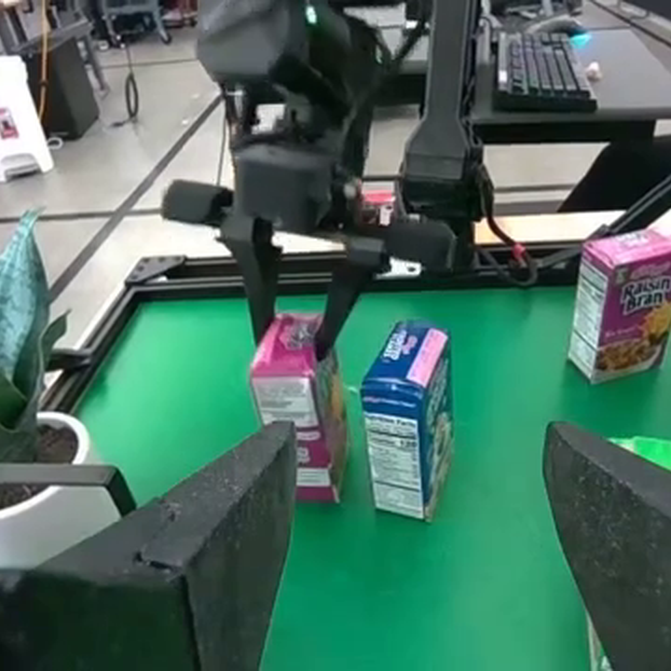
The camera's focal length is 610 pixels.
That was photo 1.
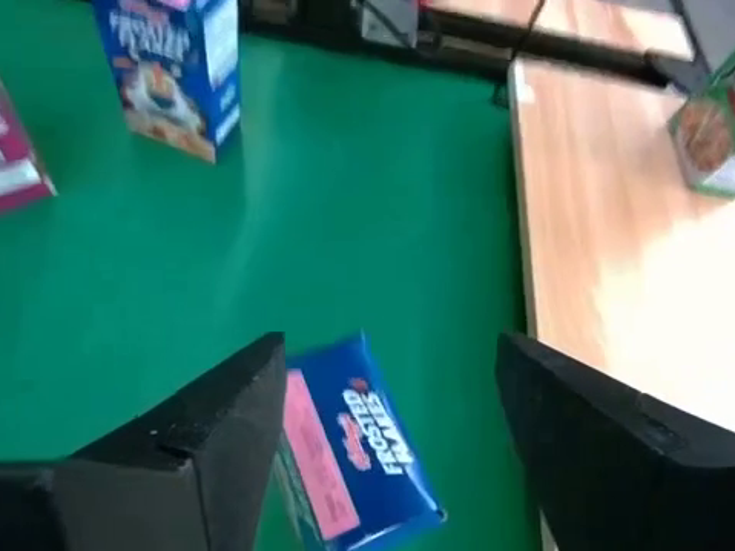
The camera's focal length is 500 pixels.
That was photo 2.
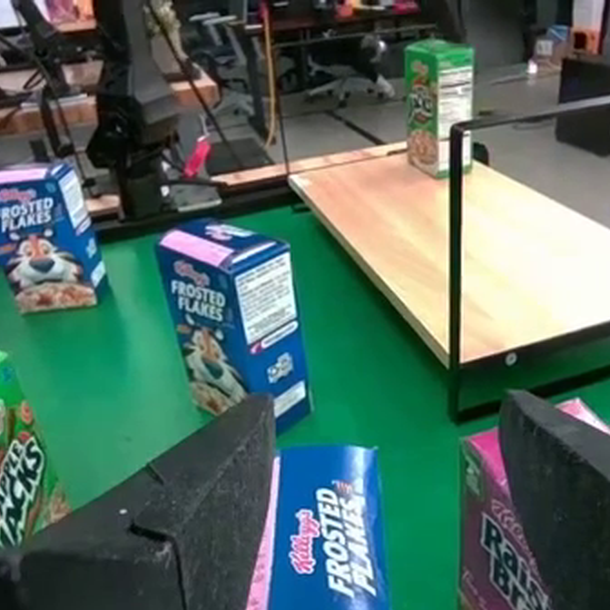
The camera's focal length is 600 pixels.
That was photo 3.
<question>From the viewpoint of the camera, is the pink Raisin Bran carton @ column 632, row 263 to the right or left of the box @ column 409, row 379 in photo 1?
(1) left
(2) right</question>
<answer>2</answer>
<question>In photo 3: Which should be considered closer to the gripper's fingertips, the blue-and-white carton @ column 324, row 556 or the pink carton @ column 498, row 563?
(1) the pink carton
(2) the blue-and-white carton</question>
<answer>2</answer>
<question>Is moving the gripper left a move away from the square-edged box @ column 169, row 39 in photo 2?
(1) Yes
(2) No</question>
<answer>2</answer>
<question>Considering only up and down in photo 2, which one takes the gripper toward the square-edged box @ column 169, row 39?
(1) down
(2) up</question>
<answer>2</answer>
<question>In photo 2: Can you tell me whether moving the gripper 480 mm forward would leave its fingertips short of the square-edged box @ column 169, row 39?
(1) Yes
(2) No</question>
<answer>2</answer>
